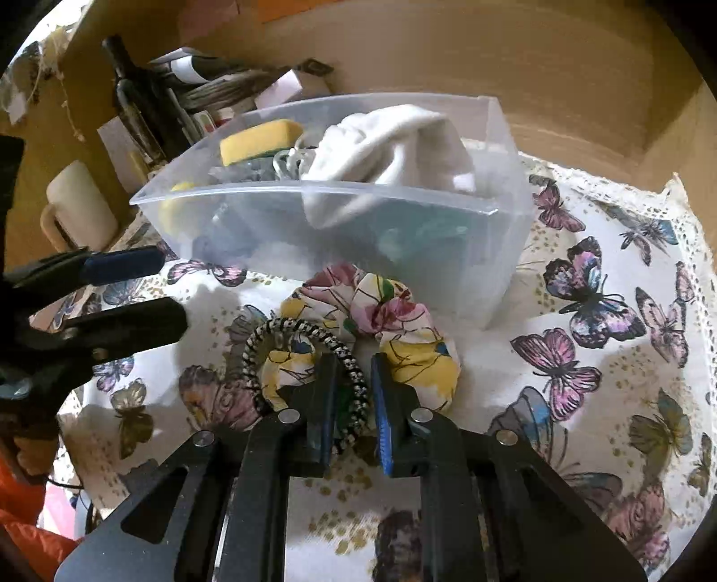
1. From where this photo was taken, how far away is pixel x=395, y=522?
Approximately 8.1 cm
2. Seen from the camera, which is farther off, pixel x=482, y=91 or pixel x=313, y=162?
Pixel x=482, y=91
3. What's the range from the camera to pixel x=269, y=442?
Approximately 6.4 cm
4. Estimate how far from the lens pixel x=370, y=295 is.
Approximately 12.1 cm
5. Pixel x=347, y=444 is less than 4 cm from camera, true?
No
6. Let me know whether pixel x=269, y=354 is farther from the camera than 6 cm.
Yes
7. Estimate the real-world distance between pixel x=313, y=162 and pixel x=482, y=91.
Approximately 26.7 cm
